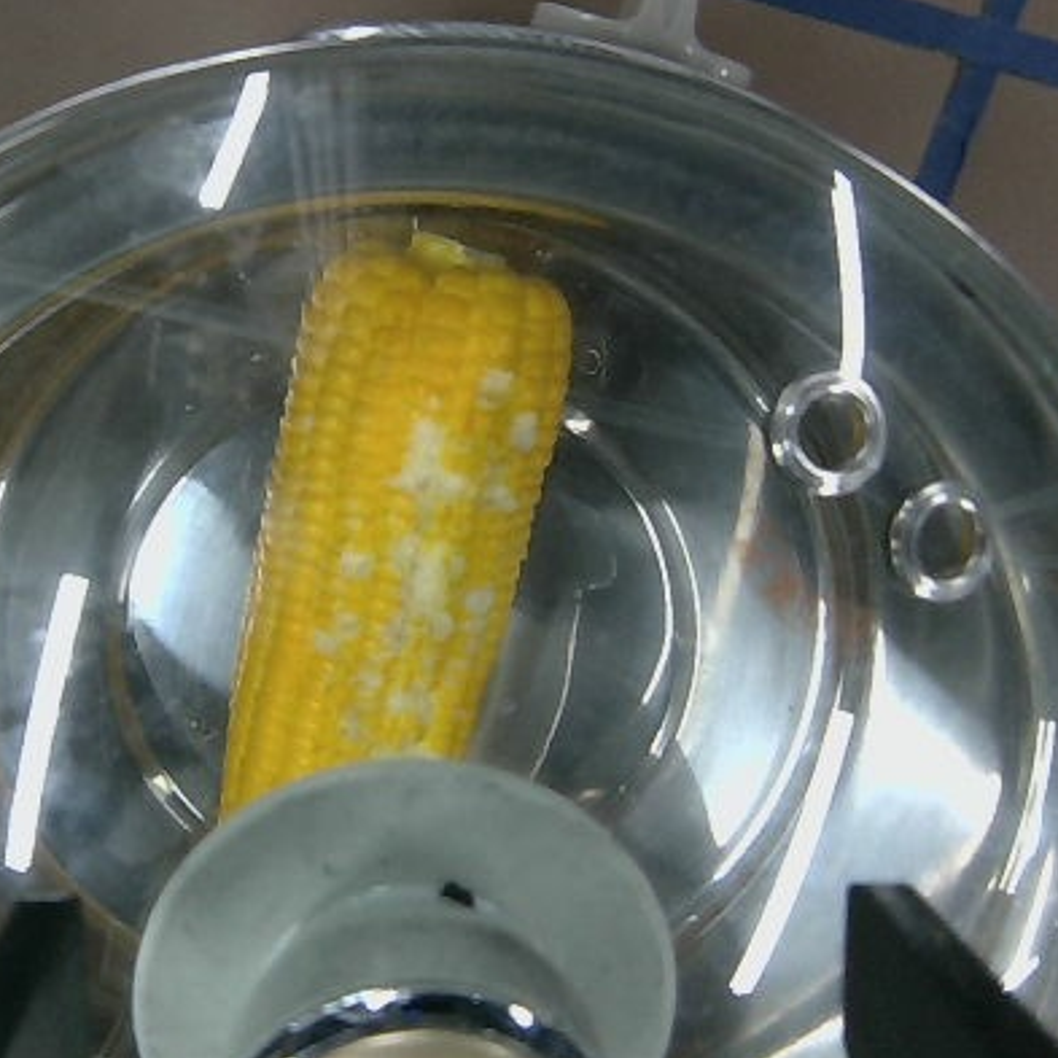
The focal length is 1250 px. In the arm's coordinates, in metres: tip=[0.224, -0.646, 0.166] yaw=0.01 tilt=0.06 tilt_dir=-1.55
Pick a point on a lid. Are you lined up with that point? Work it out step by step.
Lid: at (852, 625)
Going straight down, the gripper lands at: (455, 916)
Offset right in the image ~ 0.086 m
Offset up in the image ~ 0.007 m
Image right, in the arm's axes = (cos(yaw), sin(yaw)) = (cos(0.01), sin(0.01)) = (1.000, 0.010)
Image up, in the arm's axes = (-sin(yaw), cos(yaw)) = (-0.010, 1.000)
Move = offset right * image right + offset up * image up = 0.086 * (1.000, 0.010) + 0.007 * (-0.010, 1.000) = (0.086, 0.008) m
Target = tip + move = (0.224, -0.646) + (0.086, 0.008) = (0.310, -0.638) m
Distance to move = sqrt(0.086**2 + 0.008**2) = 0.086 m
Lined up (within 0.02 m)? 0.086 >= 0.02, so no
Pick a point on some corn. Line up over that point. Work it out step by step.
Corn: at (426, 391)
Going straight down, the gripper lands at: (455, 916)
Offset right in the image ~ 0.001 m
Offset up in the image ~ 0.060 m
Image right, in the arm's axes = (cos(yaw), sin(yaw)) = (cos(0.01), sin(0.01)) = (1.000, 0.010)
Image up, in the arm's axes = (-sin(yaw), cos(yaw)) = (-0.010, 1.000)
Move = offset right * image right + offset up * image up = 0.001 * (1.000, 0.010) + 0.060 * (-0.010, 1.000) = (0.000, 0.060) m
Target = tip + move = (0.224, -0.646) + (0.000, 0.060) = (0.224, -0.586) m
Distance to move = sqrt(0.000**2 + 0.060**2) = 0.060 m
Lined up before moving (within 0.02 m)? 0.060 >= 0.02, so no
